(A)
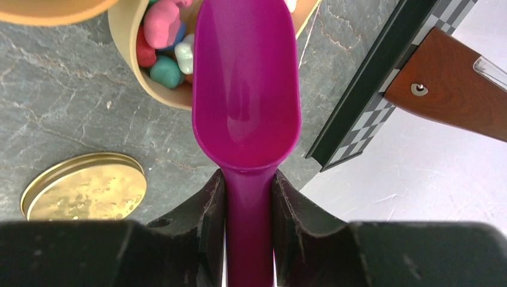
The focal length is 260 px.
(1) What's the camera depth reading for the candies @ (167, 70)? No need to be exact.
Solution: Around 15 centimeters.
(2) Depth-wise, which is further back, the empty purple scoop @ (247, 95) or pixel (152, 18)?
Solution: The empty purple scoop @ (247, 95).
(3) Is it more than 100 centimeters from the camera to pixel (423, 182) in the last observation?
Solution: No.
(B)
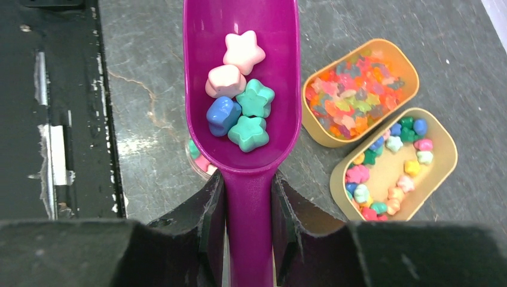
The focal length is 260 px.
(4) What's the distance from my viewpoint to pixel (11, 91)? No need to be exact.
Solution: Around 29 centimeters.
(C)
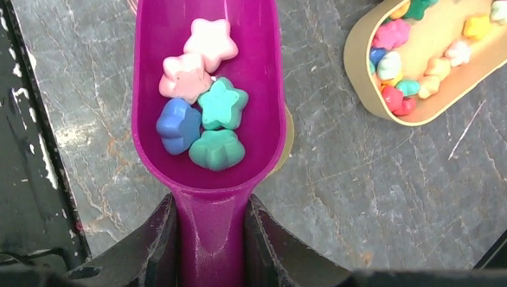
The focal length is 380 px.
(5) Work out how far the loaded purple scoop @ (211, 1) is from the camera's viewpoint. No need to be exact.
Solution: Around 17 centimeters.
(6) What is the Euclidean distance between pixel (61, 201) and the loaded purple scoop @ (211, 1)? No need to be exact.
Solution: Around 22 centimeters.
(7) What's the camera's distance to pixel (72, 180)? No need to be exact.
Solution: Around 29 centimeters.
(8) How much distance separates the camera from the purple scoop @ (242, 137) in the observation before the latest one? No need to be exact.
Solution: Around 14 centimeters.
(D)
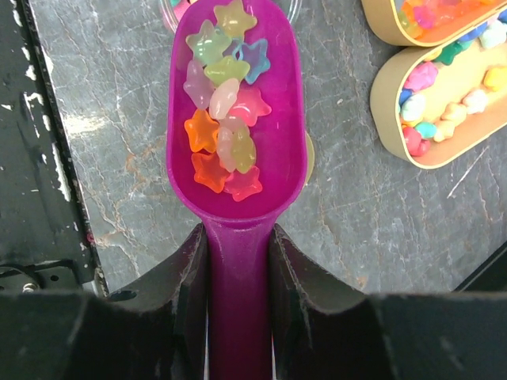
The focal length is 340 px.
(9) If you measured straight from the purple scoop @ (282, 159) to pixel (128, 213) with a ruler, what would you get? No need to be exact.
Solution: Around 18 centimeters.
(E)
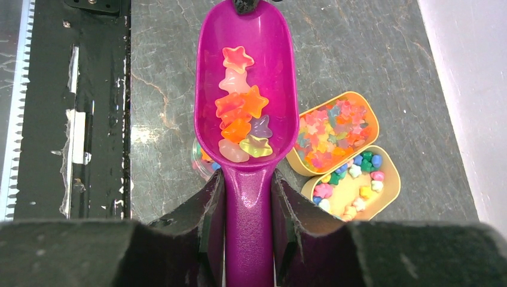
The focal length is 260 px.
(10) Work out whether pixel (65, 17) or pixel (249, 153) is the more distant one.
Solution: Pixel (65, 17).
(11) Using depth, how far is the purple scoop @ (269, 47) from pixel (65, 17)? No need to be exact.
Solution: Around 35 centimeters.
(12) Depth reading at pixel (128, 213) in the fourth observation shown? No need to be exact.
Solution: Around 28 centimeters.
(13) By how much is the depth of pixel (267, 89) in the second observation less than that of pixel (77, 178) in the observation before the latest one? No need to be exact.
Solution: 13 centimeters.
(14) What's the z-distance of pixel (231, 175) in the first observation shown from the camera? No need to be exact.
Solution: Around 13 centimeters.
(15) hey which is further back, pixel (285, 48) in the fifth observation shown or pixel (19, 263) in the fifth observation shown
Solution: Pixel (285, 48) in the fifth observation shown.
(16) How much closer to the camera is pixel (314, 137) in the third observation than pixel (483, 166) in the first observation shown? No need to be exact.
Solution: 15 centimeters.
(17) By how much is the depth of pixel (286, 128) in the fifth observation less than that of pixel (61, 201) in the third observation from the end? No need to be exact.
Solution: 14 centimeters.
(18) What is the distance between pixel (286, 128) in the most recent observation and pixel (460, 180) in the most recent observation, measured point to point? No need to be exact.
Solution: Around 63 centimeters.
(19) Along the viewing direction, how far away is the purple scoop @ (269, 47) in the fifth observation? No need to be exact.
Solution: Around 17 centimeters.
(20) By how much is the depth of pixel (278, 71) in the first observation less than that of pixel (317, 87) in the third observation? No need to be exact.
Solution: 20 centimeters.
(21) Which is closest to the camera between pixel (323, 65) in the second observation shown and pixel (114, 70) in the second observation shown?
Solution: Pixel (114, 70) in the second observation shown.
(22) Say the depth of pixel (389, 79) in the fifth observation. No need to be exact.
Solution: Around 57 centimeters.
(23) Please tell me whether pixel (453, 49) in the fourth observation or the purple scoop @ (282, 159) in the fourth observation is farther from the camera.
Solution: Pixel (453, 49) in the fourth observation.
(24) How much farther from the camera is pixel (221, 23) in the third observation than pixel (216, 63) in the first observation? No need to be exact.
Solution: 2 centimeters.
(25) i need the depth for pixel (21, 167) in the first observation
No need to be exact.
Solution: Around 16 centimeters.
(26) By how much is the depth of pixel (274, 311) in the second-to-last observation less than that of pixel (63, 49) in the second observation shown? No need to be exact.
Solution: 22 centimeters.
